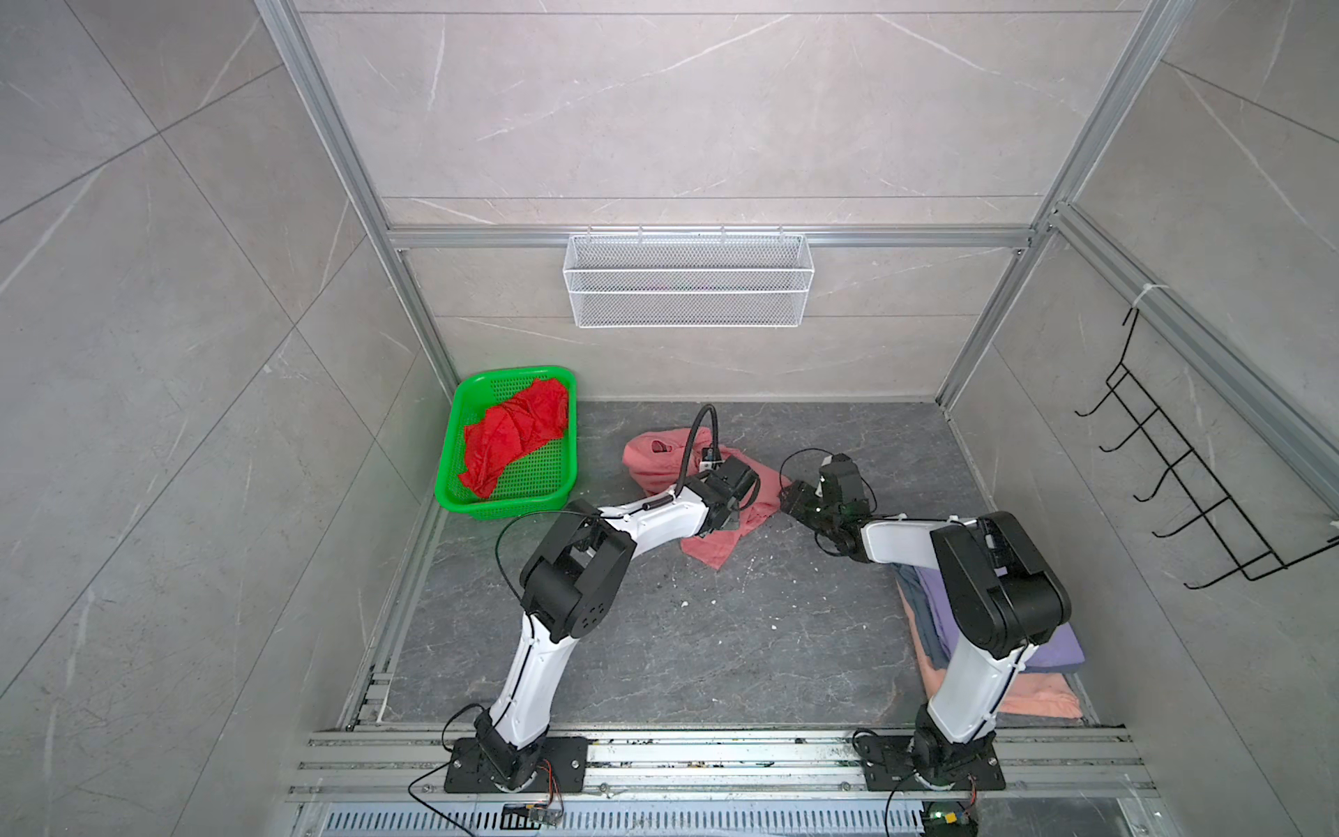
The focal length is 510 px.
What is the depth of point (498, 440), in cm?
106.5
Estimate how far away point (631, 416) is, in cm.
119.8
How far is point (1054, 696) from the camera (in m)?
0.80
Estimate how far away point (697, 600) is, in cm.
91.6
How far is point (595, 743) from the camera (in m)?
0.78
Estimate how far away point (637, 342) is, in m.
1.14
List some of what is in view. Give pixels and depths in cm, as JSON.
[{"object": "black wire hook rack", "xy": [1182, 464], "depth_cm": 69.6}, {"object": "aluminium rail frame", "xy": [706, 771], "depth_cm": 75.3}, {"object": "white wire mesh basket", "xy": [627, 286], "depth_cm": 89.8}]
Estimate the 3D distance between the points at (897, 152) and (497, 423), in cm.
89.9
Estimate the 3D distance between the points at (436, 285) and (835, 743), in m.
1.09
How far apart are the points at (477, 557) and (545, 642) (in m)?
0.47
